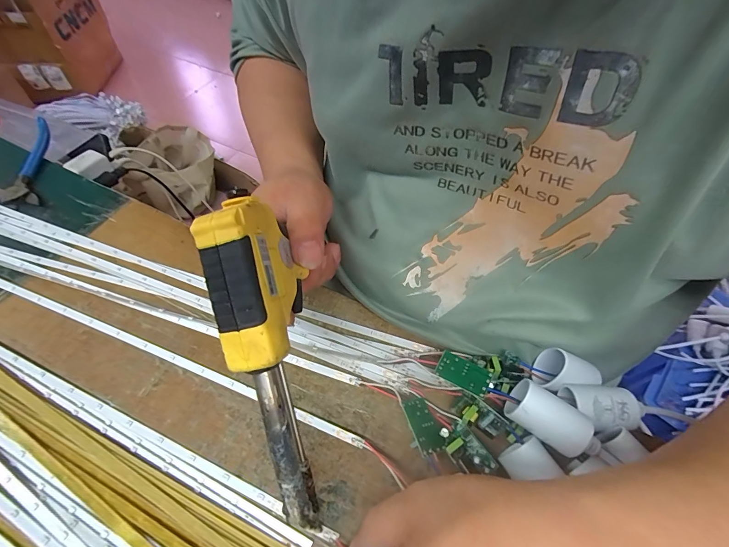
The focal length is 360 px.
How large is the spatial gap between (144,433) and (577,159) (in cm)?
30.5

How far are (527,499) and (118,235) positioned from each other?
0.369m

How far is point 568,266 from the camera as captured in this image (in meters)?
0.218

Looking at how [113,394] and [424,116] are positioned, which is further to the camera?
[113,394]

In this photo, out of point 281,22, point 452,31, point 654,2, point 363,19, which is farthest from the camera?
point 281,22

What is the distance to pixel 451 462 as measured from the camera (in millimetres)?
233

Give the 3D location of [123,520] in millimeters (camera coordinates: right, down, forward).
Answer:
(-135, 138, 201)

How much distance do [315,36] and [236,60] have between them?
163mm

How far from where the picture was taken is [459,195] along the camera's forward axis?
24.8cm

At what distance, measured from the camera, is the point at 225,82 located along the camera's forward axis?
79.09 inches

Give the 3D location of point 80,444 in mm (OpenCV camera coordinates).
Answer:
(-177, 107, 225)

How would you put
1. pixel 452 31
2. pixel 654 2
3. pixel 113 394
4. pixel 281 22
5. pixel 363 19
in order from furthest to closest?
pixel 281 22 → pixel 113 394 → pixel 363 19 → pixel 452 31 → pixel 654 2

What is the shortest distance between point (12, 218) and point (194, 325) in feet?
0.689

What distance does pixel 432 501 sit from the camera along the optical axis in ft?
0.547

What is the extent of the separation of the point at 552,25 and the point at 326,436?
0.868 feet

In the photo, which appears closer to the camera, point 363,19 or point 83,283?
point 363,19

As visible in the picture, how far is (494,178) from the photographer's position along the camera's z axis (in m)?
0.227

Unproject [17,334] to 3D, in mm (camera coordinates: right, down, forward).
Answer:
(-260, 46, 270)

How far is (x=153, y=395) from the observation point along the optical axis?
0.829ft

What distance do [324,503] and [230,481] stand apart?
0.198ft

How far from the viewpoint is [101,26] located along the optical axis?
1.623 meters

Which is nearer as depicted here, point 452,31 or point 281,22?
point 452,31

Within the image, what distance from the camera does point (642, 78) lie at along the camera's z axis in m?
0.155
